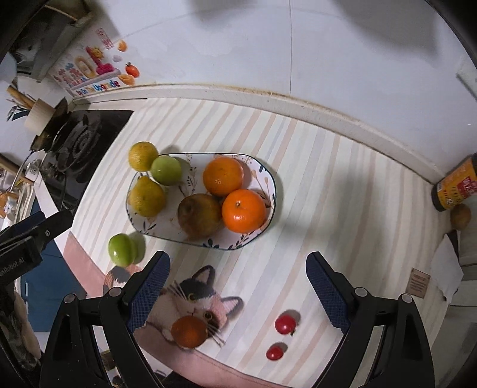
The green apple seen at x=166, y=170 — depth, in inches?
Estimated at 11.1 in.
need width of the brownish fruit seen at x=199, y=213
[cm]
Approximately 6.1 cm.
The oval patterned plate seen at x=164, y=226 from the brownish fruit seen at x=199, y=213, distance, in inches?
Roughly 3.8 in.
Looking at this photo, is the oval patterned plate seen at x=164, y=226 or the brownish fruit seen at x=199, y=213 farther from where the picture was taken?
I think the oval patterned plate.
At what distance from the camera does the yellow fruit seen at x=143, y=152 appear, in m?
Roughly 0.279 m.
